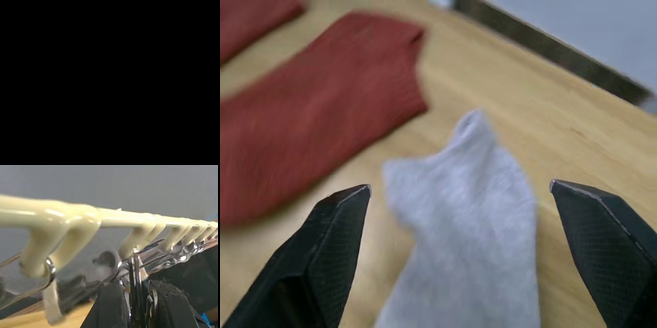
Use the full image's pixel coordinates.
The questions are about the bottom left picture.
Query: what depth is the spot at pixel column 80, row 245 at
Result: 0.080 m
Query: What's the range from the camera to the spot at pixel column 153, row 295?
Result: 0.083 m
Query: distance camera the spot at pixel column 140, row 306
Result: 0.090 m
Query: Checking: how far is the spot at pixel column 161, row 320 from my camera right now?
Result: 0.073 m
